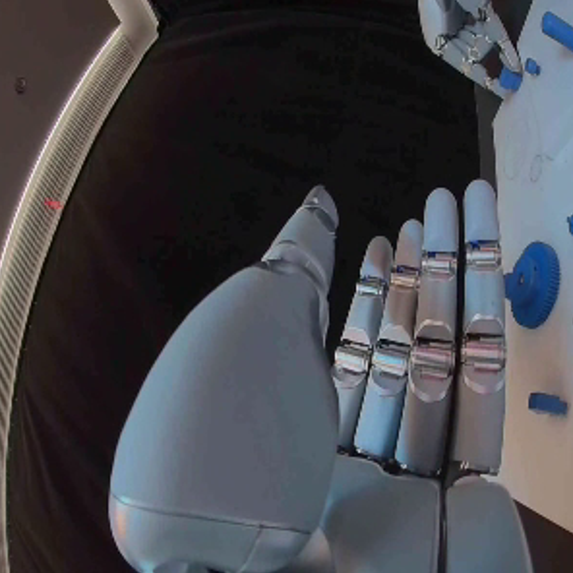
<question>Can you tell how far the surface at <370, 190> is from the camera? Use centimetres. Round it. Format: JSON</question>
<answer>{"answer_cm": 64}</answer>
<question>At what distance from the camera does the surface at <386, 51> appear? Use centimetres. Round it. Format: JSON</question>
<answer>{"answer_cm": 73}</answer>
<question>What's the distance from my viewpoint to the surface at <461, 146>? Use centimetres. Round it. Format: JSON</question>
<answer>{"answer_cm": 61}</answer>
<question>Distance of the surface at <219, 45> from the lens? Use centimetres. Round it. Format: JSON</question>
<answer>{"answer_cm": 91}</answer>
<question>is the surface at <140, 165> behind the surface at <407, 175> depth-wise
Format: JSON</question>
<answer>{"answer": true}</answer>
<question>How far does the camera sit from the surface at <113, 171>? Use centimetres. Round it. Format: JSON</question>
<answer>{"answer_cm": 86}</answer>
